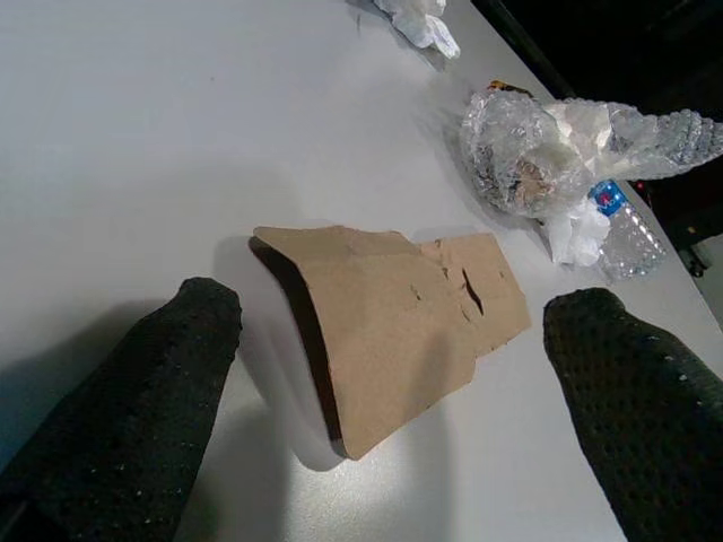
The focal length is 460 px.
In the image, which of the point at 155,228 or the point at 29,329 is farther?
the point at 155,228

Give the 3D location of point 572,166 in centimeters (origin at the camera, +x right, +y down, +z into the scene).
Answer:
(11.8, -5.4, 25.6)

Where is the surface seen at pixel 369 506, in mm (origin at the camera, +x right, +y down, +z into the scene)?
(2, 58, 109)

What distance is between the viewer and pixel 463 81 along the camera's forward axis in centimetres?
33.0

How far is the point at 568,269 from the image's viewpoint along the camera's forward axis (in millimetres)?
297

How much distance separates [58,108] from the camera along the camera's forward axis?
0.10 m

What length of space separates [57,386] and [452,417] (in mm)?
106

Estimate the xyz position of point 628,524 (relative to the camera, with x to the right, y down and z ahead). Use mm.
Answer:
(41, 40, 69)

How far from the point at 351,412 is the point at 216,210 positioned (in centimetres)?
6.1

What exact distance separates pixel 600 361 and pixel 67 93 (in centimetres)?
12.5

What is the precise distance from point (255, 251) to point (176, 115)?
4.3 cm

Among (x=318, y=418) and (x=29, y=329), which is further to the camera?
(x=318, y=418)

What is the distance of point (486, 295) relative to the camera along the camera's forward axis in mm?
194

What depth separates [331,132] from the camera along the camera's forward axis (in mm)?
173

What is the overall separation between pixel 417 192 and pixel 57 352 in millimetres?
151

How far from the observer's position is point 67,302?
0.283 feet

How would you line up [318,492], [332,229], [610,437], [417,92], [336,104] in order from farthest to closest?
[417,92] → [336,104] → [332,229] → [318,492] → [610,437]

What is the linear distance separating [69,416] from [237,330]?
0.03 meters

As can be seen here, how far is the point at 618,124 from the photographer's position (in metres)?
0.28

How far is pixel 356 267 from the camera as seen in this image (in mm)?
128

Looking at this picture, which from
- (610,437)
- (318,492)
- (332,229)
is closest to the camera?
(610,437)

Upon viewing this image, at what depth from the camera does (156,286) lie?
9.9cm

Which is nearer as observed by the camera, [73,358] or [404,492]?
[73,358]
